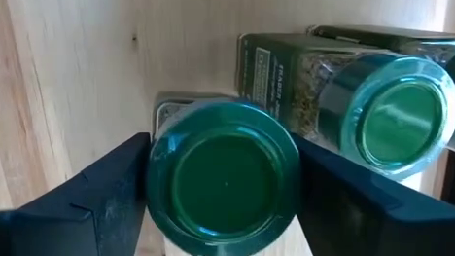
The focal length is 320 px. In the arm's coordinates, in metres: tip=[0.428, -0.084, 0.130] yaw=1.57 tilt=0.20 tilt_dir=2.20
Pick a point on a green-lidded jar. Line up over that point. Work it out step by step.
Green-lidded jar: pixel (223, 180)
Spot straight below the gripper: (218, 144)
Gap right in the picture ≈ -0.006 m
Gap up in the picture ≈ 0.000 m
Picture right, in the arm's axes = (cos(yaw), sin(yaw)) = (cos(1.57), sin(1.57)) = (0.001, 1.000)
Picture up, in the arm's axes = (-sin(yaw), cos(yaw)) = (-1.000, 0.001)
Move = gap right × picture right + gap up × picture up = -0.006 × (0.001, 1.000) + 0.000 × (-1.000, 0.001) = (0.000, -0.006) m
Goal = tip + move = (0.428, -0.084) + (0.000, -0.006) = (0.428, -0.090) m
Distance to move = √(0.000² + (-0.006)²) = 0.006 m
Already lined up (within 0.02 m)? 0.006 < 0.02, so yes
